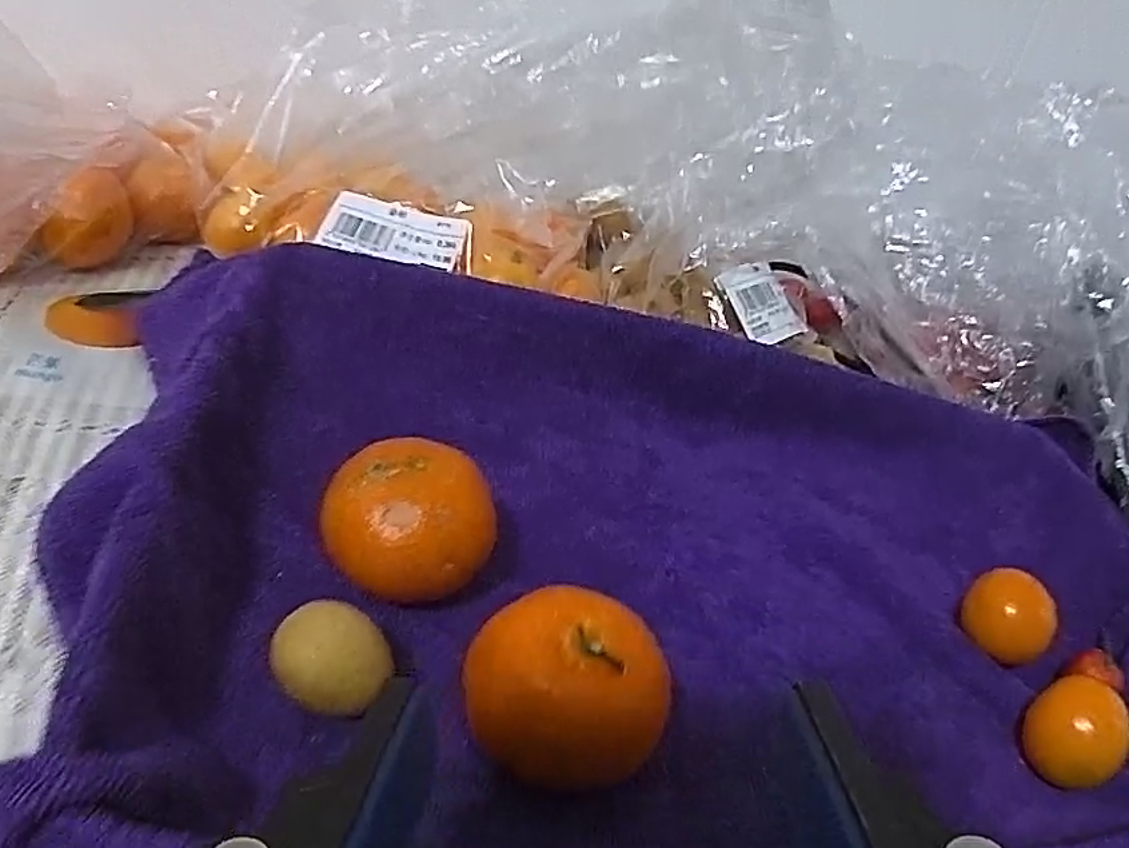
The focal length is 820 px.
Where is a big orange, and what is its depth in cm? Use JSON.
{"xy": [407, 510], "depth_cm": 18.2}
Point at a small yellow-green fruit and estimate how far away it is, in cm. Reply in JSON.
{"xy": [334, 661], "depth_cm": 15.5}
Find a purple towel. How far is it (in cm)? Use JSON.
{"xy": [793, 517], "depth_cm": 27.6}
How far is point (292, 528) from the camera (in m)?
0.202
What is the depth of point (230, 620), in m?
0.171
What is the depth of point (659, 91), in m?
0.351
